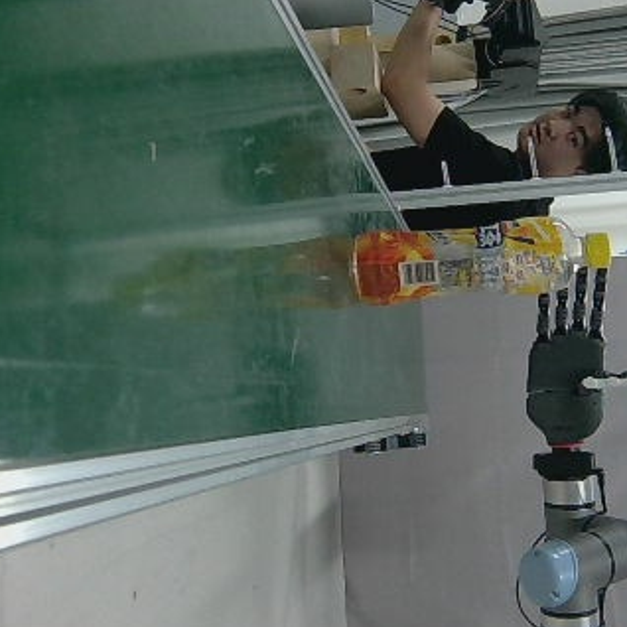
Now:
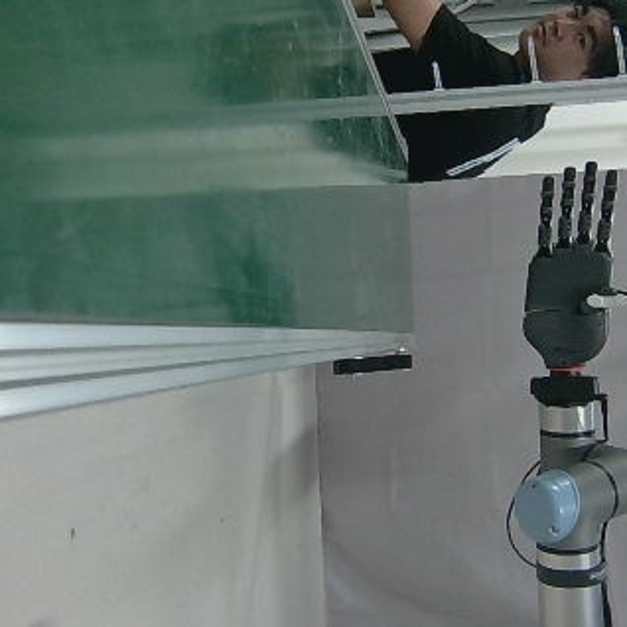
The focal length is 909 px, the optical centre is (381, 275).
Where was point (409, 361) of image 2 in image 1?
[423, 439]
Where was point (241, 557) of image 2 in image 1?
[271, 621]
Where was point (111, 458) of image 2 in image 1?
[164, 531]
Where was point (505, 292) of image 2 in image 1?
[513, 372]
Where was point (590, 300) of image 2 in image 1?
[585, 382]
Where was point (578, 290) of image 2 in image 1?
[575, 373]
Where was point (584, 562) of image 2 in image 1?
[584, 625]
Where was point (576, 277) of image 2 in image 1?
[573, 360]
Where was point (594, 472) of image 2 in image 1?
[592, 541]
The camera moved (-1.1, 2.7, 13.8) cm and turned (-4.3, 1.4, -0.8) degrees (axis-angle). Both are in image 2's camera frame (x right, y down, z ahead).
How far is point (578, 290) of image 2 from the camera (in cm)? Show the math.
Match in image 1: (575, 373)
Lens distortion: small
Corrected for the turn = (575, 373) rotated by (4.3, -1.4, 0.8) degrees = (550, 307)
Disparity in x = 550 − 578 = -28 px
Pixels from centre = 550 − 381 = 169 px
Depth = (focal length × move right − pixels from centre × move ahead) / disparity = (909 × (-1.1) − 169 × 13.8) / (-28) = (-999.9 − 2332.2) / (-28) = -3332.1 / (-28) = 119.0 cm
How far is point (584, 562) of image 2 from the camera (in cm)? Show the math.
Match in image 1: (584, 625)
Lens distortion: small
Corrected for the turn = (584, 625) rotated by (4.3, -1.4, 0.8) degrees = (552, 550)
Disparity in x = 552 − 584 = -32 px
Pixels from centre = 552 − 381 = 171 px
Depth = (focal length × move right − pixels from centre × move ahead) / disparity = (909 × (-1.1) − 171 × 13.8) / (-32) = (-999.9 − 2359.8) / (-32) = -3359.7 / (-32) = 105.0 cm
